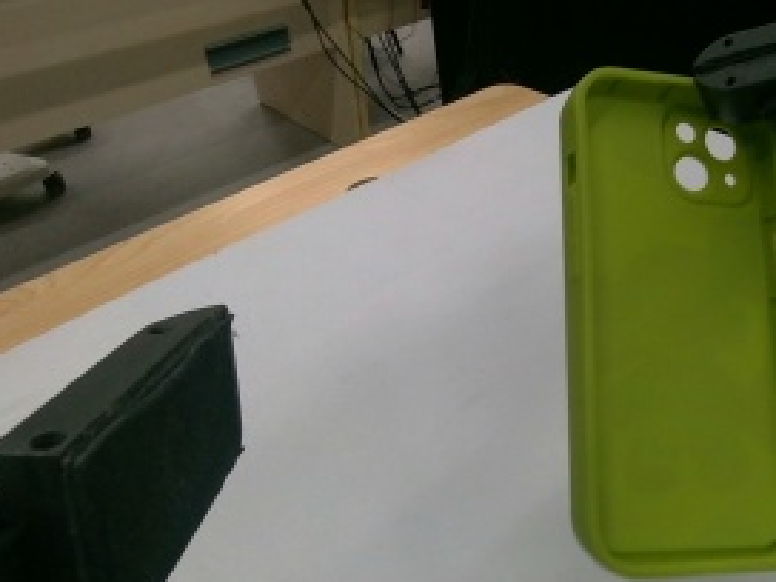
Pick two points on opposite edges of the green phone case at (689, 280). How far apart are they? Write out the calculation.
Actual span ≈ 15.4 cm
Edge pixels: (683, 78), (698, 572)
Span in the image = √((698 − 683)² + (572 − 78)²) = 494 px
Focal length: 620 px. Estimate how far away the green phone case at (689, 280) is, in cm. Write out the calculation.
Depth = focal length × actual span ÷ span in the image = 620 × 15.4 ÷ 494 = 19.3 cm
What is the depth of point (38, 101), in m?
1.239
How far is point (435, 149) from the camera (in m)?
0.578
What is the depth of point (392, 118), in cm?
191.2
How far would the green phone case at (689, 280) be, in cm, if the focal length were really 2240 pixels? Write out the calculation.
Depth = focal length × actual span ÷ span in the image = 2240 × 15.4 ÷ 494 = 69.8 cm
